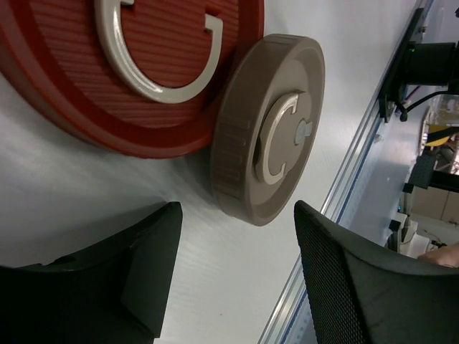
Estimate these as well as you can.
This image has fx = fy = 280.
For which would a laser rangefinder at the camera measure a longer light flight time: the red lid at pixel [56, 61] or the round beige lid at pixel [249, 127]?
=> The round beige lid.
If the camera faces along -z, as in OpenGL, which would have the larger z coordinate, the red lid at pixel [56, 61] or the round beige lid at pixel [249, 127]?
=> The red lid.
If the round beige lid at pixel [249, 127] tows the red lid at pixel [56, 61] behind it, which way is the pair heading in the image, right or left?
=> Right.
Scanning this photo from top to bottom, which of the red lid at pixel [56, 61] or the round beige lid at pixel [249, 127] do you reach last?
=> The round beige lid.
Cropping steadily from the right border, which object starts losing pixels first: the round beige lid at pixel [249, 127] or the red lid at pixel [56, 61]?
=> The round beige lid.
